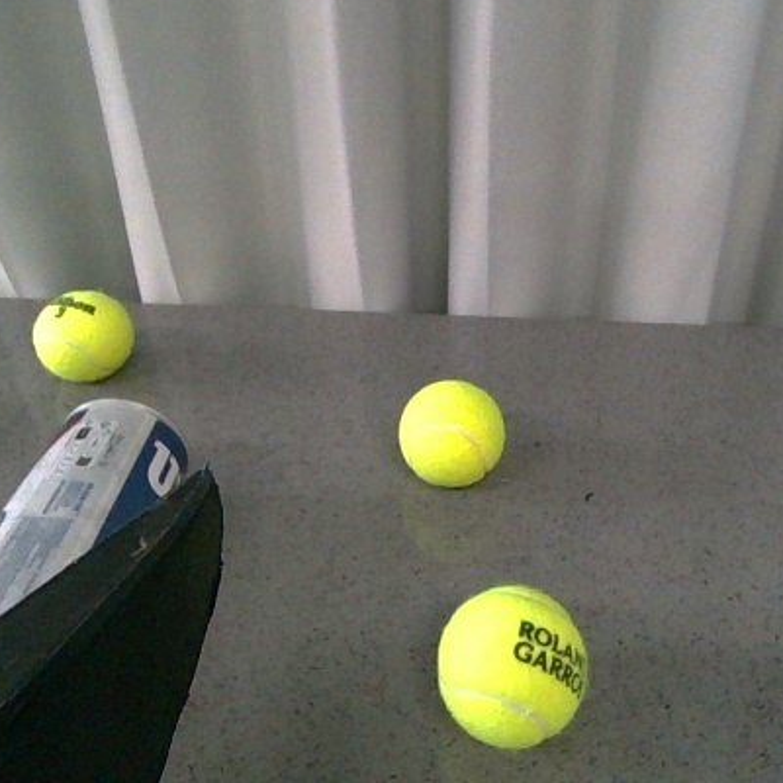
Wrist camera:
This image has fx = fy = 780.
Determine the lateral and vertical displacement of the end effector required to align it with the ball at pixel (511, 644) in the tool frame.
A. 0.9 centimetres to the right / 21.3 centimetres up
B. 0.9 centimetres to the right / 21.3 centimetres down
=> B
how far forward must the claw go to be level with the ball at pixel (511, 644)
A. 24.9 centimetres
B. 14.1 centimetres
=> B
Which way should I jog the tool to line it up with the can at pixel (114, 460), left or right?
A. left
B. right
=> A
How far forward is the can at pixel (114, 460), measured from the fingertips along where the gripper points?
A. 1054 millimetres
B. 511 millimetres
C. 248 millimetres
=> C
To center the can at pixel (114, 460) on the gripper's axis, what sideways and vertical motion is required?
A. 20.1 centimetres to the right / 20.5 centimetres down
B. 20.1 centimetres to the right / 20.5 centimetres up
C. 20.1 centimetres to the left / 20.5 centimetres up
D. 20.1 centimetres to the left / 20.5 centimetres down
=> D
